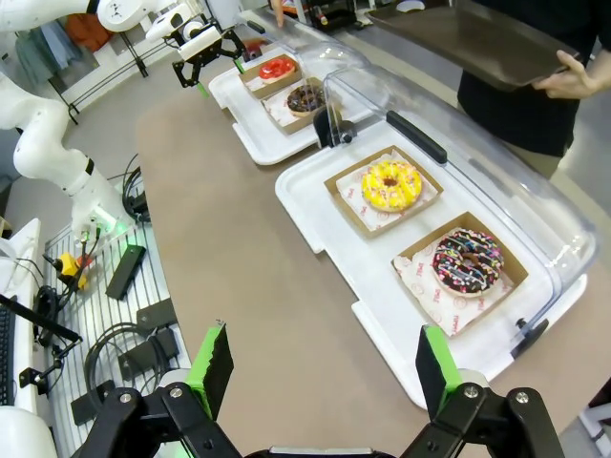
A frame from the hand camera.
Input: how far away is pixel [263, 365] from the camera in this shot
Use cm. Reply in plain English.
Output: Measured from the camera, pixel [263, 365] is 44.6 cm away.
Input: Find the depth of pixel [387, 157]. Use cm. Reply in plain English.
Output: Measured from the camera, pixel [387, 157] is 56.5 cm away.
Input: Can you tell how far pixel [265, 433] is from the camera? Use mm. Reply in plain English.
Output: Pixel [265, 433] appears at a camera distance of 393 mm.
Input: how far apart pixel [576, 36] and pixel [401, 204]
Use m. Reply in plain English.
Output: The vector from pixel [576, 36] to pixel [401, 204] has a length of 0.420 m.
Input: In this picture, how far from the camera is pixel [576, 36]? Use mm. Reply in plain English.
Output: The range from the camera to pixel [576, 36] is 365 mm.
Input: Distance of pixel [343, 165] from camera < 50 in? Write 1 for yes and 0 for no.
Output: 1
